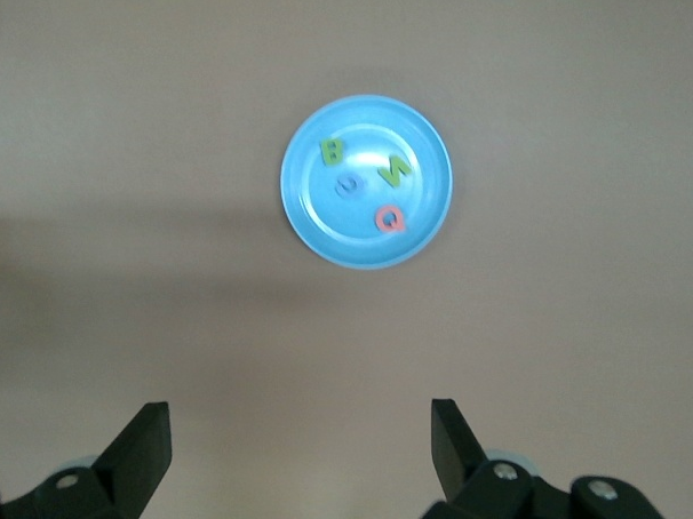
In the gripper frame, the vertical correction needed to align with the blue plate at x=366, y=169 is 0.11 m up.
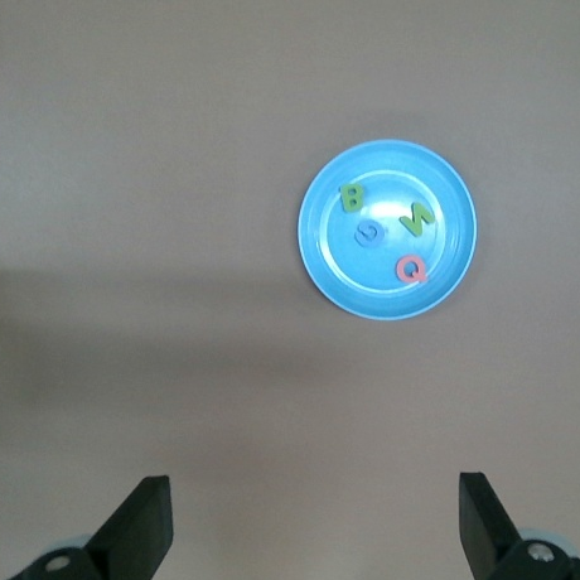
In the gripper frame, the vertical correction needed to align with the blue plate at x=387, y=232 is 0.10 m up.
